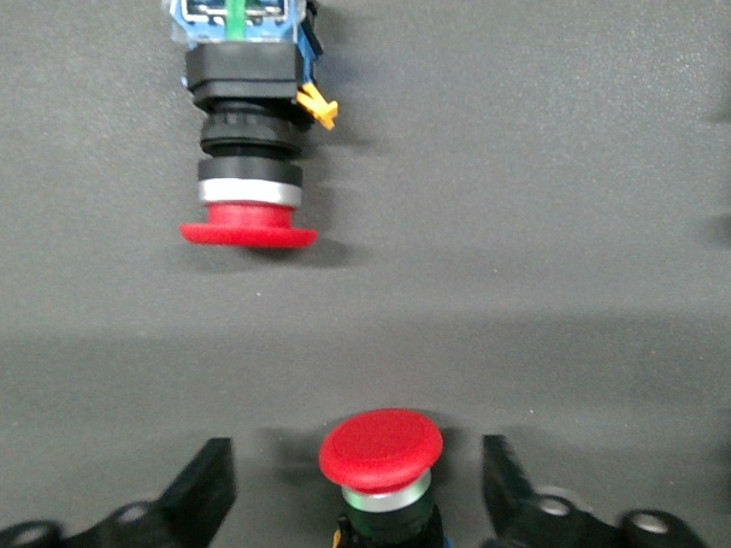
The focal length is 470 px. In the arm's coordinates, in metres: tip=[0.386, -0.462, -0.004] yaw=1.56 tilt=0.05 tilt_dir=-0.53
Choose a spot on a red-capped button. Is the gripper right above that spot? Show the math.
Red-capped button: pixel (381, 451)
Going straight down, the gripper lands at: (359, 470)
Offset right in the image ≈ 0.009 m
Offset up in the image ≈ 0.017 m
Image right, in the arm's axes = (cos(yaw), sin(yaw)) = (cos(1.56), sin(1.56)) = (0.011, 1.000)
Image up, in the arm's axes = (-sin(yaw), cos(yaw)) = (-1.000, 0.011)
Move = offset right × image right + offset up × image up = 0.009 × (0.011, 1.000) + 0.017 × (-1.000, 0.011) = (-0.017, 0.009) m
Goal = tip + move = (0.386, -0.462) + (-0.017, 0.009) = (0.369, -0.453) m
Length of the move = √((-0.017)² + 0.009²) = 0.019 m
Lined up (within 0.02 m)? 0.019 < 0.02, so yes
